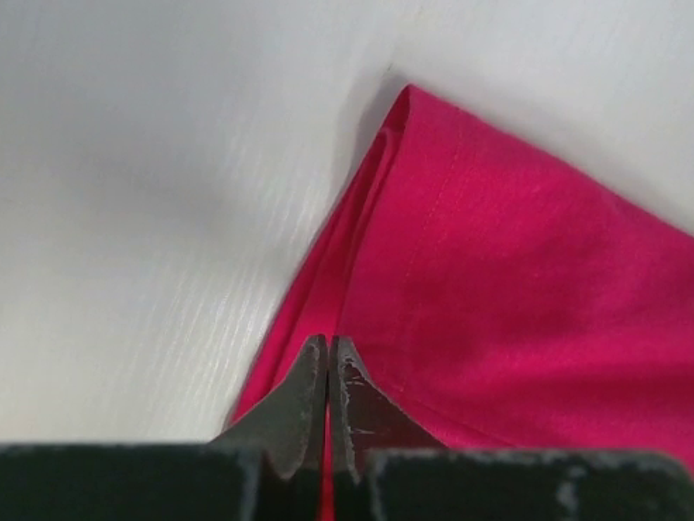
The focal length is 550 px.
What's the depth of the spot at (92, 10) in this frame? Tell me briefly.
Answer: The spot at (92, 10) lies at roughly 15.7cm from the camera.
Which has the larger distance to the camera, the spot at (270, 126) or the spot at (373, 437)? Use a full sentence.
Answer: In terms of distance to the camera, between the spot at (270, 126) and the spot at (373, 437) the larger belongs to the spot at (270, 126).
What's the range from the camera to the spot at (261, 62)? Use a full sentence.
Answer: The photo places the spot at (261, 62) at a depth of 16.8cm.
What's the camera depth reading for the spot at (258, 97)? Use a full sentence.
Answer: Relative to the camera, the spot at (258, 97) sits at a depth of 17.0cm.
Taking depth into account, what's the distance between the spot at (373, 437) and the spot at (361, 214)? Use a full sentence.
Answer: Measured point to point, the spot at (373, 437) and the spot at (361, 214) are 10.6cm apart.
